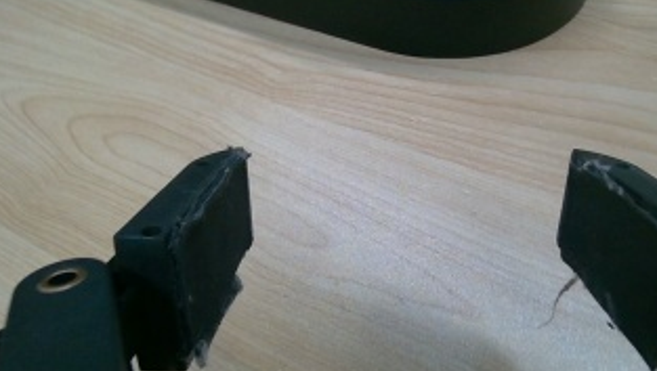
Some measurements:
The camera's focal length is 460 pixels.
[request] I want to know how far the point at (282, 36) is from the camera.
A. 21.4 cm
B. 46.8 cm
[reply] A
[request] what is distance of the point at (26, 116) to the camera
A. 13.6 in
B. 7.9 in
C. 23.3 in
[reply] B
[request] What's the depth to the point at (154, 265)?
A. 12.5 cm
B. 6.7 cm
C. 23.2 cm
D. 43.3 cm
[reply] B
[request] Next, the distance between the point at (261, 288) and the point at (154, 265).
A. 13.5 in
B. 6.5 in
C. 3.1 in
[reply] C
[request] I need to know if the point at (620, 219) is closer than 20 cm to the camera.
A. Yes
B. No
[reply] A
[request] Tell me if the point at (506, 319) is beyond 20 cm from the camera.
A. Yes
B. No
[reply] B
